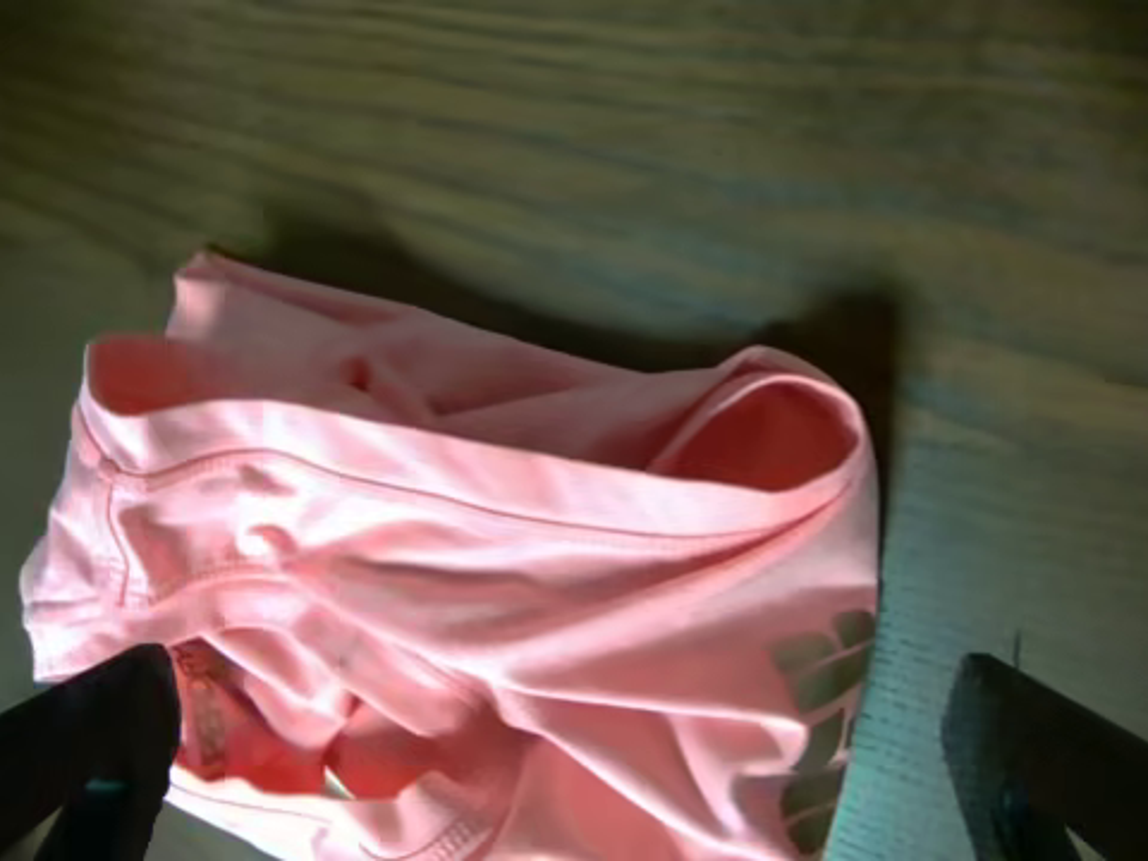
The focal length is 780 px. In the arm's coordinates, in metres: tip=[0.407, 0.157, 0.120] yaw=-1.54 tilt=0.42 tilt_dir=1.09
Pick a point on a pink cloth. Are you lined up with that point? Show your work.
Pink cloth: pixel (486, 558)
Where the gripper would land: (701, 507)
Error right in the image ≈ -0.053 m
Error up in the image ≈ -0.019 m
Image right, in the arm's axes = (cos(yaw), sin(yaw)) = (cos(-1.54), sin(-1.54)) = (0.031, -1.000)
Image up, in the arm's axes = (-sin(yaw), cos(yaw)) = (1.000, 0.031)
Move = error right * image right + error up * image up = -0.053 * (0.031, -1.000) + (-0.019) * (1.000, 0.031) = (-0.021, 0.052) m
New position = tip + move = (0.407, 0.157) + (-0.021, 0.052) = (0.386, 0.209) m
Distance to move = sqrt((-0.021)^2 + 0.052^2) = 0.056 m
Lined up (within 0.02 m)? 0.056 >= 0.02, so no
